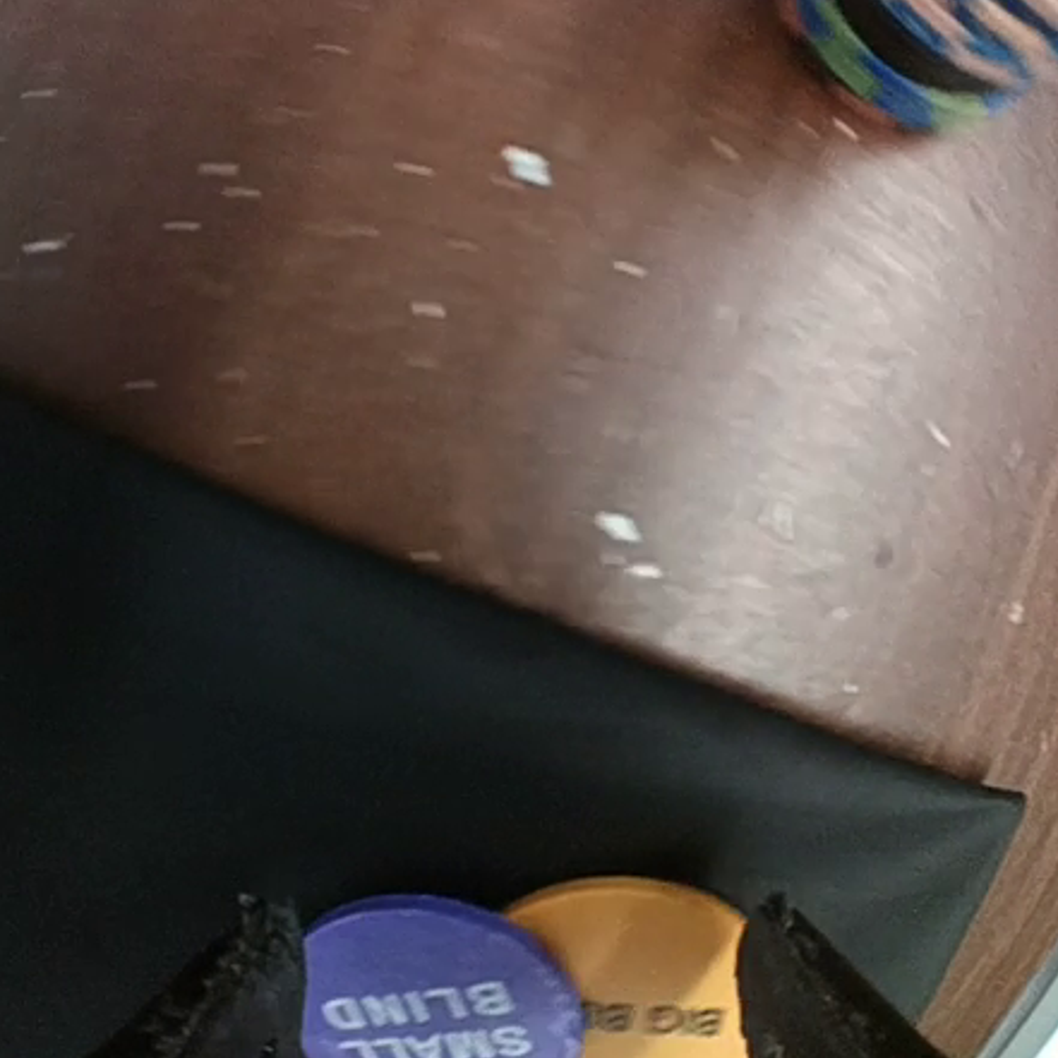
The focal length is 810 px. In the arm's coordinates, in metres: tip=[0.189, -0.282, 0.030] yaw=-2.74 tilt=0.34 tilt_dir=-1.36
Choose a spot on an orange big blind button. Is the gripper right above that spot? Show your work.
Orange big blind button: pixel (646, 948)
Spot straight below the gripper: (515, 905)
Gap right in the picture ≈ 0.020 m
Gap up in the picture ≈ -0.007 m
Picture right, in the arm's axes = (cos(yaw), sin(yaw)) = (cos(-2.74), sin(-2.74)) = (-0.920, -0.391)
Picture up, in the arm's axes = (-sin(yaw), cos(yaw)) = (0.391, -0.920)
Move = gap right * picture right + gap up * picture up = 0.020 * (-0.920, -0.391) + (-0.007) * (0.391, -0.920) = (-0.021, -0.001) m
Target = tip + move = (0.189, -0.282) + (-0.021, -0.001) = (0.168, -0.283) m
Distance to move = sqrt((-0.021)^2 + (-0.001)^2) = 0.021 m
Lined up (within 0.02 m)? 0.021 >= 0.02, so no
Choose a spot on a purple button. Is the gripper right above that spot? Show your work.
Purple button: pixel (433, 992)
Spot straight below the gripper: (515, 905)
Gap right in the picture ≈ -0.012 m
Gap up in the picture ≈ -0.016 m
Picture right, in the arm's axes = (cos(yaw), sin(yaw)) = (cos(-2.74), sin(-2.74)) = (-0.920, -0.391)
Picture up, in the arm's axes = (-sin(yaw), cos(yaw)) = (0.391, -0.920)
Move = gap right * picture right + gap up * picture up = -0.012 * (-0.920, -0.391) + (-0.016) * (0.391, -0.920) = (0.005, 0.019) m
Target = tip + move = (0.189, -0.282) + (0.005, 0.019) = (0.194, -0.263) m
Distance to move = sqrt(0.005^2 + 0.019^2) = 0.01965 m
Lined up (within 0.02 m)? 0.01965 < 0.02, so yes
